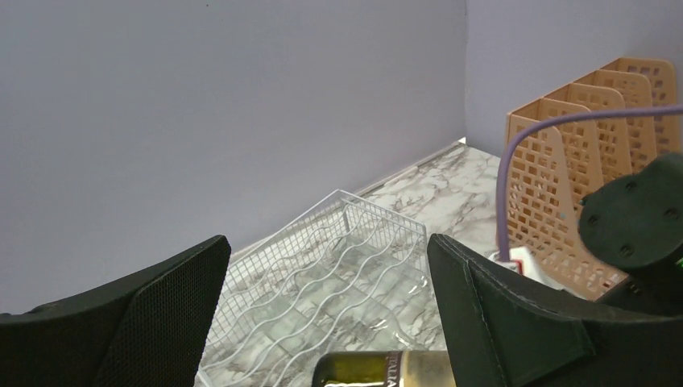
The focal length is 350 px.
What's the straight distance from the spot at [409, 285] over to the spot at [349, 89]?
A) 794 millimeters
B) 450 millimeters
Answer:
B
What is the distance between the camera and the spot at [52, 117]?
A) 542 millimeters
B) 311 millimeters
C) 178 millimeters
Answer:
A
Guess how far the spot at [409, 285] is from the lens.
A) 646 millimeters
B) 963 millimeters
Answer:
A
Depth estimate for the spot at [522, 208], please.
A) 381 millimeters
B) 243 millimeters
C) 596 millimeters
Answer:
C
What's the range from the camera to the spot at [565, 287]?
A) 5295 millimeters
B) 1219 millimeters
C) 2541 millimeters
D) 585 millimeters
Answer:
D
